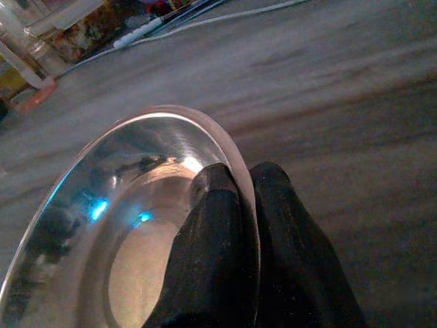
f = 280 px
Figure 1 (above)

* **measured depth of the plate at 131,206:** 16.8 centimetres
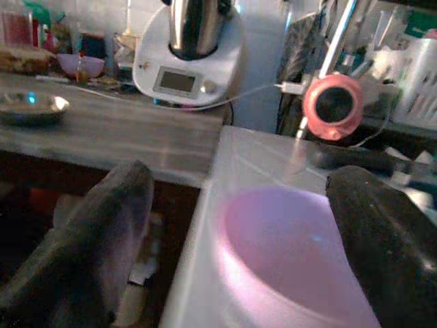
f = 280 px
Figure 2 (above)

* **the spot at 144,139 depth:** 48.1 centimetres
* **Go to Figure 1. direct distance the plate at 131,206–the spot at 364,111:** 13.8 centimetres
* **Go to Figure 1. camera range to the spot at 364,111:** 12.8 centimetres
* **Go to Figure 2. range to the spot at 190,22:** 69.8 centimetres
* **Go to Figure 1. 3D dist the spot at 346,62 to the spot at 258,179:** 11.3 centimetres
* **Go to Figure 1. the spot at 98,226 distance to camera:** 16.5 centimetres
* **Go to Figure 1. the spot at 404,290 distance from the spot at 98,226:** 15.2 centimetres
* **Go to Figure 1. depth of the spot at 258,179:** 8.3 centimetres
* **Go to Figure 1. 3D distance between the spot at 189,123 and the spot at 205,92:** 7.8 centimetres
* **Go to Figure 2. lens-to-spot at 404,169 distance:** 50.0 centimetres
